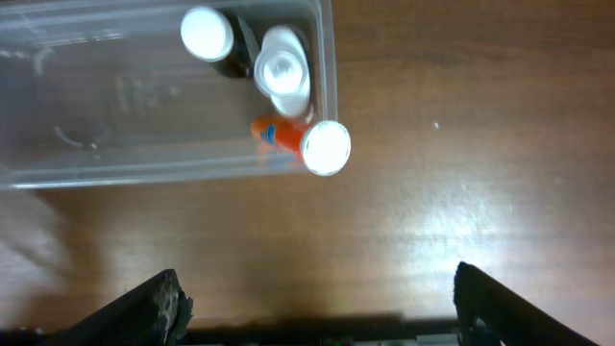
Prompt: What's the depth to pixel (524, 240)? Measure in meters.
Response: 0.361

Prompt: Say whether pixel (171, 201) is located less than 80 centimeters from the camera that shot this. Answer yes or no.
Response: Yes.

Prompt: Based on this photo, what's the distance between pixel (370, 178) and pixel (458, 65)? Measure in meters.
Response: 0.143

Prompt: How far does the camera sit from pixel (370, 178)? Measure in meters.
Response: 0.345

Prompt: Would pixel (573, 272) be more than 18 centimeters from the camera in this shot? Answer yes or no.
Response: Yes.

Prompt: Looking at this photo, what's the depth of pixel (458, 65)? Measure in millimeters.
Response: 306

